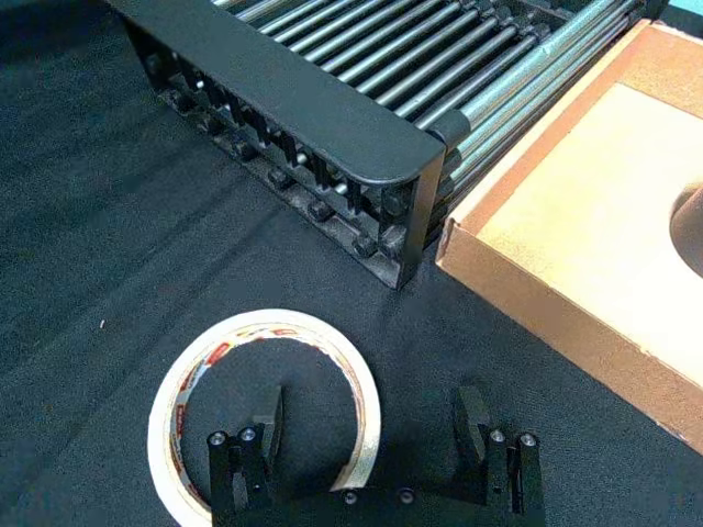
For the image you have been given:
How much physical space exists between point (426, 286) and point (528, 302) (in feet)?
0.16

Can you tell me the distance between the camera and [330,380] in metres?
0.19

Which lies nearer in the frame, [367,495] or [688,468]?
[367,495]

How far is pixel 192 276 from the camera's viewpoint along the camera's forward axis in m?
0.22

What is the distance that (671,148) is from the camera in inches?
9.97

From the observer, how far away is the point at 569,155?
0.827ft

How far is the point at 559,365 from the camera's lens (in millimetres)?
189

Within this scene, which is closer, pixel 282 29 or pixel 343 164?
pixel 343 164

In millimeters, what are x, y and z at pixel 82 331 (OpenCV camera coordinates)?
(-128, 29, 202)

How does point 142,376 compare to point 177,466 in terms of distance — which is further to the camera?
point 142,376

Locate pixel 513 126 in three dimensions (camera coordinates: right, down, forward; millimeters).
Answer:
(75, -67, 202)

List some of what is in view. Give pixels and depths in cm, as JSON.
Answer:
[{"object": "white tape", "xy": [367, 403], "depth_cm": 17.3}, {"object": "brown box", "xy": [571, 210], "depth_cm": 23.2}, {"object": "black box", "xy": [298, 104], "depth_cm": 15.1}]

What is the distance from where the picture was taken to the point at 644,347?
155 mm

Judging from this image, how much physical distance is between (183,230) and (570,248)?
20.2cm

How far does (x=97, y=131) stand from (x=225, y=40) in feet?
0.50

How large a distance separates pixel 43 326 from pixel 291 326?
0.12m

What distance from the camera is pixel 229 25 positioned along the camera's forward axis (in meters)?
0.18

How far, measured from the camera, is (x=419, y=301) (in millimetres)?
207
